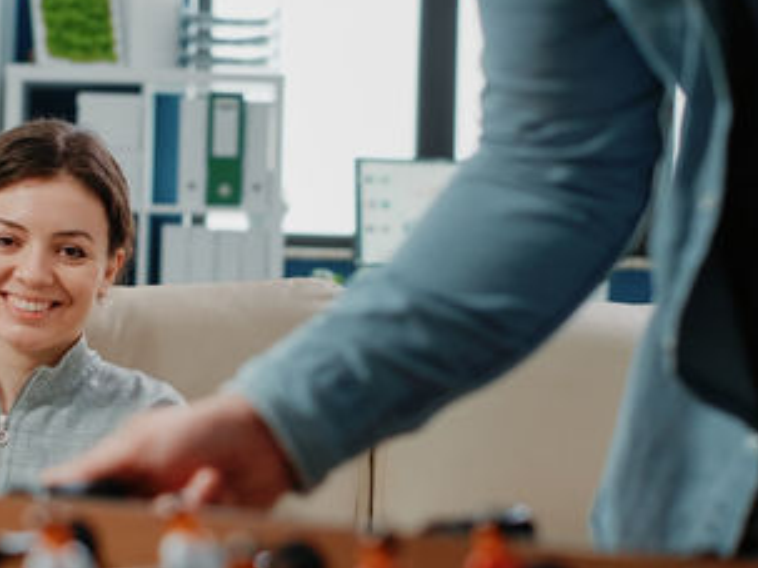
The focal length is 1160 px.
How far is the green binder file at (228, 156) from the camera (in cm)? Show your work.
Edges: (227, 93), (223, 207)
Actual size ≈ 37.0 cm
Size in the image = √((227 - 223)² + (207 - 93)²) = 114 px
Distance from the camera = focal length · actual size / size in the image = 1160 · 37.0 / 114 = 376.5 cm
